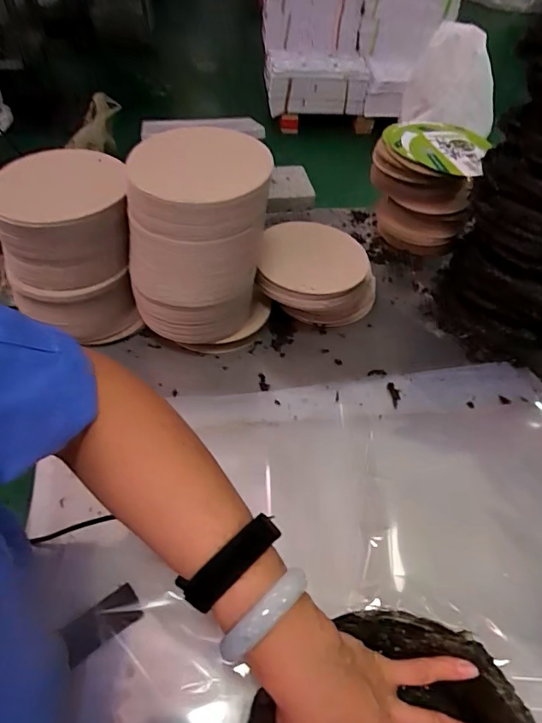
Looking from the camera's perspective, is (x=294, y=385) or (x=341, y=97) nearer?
(x=294, y=385)

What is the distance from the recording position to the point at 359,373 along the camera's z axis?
64.2 centimetres

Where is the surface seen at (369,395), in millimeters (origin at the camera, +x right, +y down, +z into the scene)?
(125, 43, 603)

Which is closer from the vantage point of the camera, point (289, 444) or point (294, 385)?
point (289, 444)

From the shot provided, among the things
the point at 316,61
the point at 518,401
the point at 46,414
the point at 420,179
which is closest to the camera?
the point at 46,414

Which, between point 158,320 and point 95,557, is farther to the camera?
point 158,320

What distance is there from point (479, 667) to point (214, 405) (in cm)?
36.5

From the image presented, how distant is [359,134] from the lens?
7.839 feet

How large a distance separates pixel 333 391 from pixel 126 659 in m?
0.354

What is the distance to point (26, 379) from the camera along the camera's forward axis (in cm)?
28.1

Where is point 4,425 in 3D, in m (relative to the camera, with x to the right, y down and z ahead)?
(-0.151, 0.036, 0.271)

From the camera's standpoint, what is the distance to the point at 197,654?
414 mm

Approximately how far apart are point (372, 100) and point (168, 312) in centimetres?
211.2

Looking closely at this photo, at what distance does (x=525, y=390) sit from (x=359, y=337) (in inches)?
8.92

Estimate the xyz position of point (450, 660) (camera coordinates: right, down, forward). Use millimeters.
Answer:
(129, 216, 345)

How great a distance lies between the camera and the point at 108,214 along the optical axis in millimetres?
509

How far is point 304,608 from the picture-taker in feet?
1.004

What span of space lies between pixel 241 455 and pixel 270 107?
7.430 feet

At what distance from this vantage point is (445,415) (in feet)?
1.904

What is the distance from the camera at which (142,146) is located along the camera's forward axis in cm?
58.9

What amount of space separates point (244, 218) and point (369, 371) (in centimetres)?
26.9

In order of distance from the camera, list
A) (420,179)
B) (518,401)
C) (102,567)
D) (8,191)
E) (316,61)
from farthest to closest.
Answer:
(316,61) > (420,179) > (518,401) > (8,191) > (102,567)

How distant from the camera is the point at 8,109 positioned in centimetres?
221.2
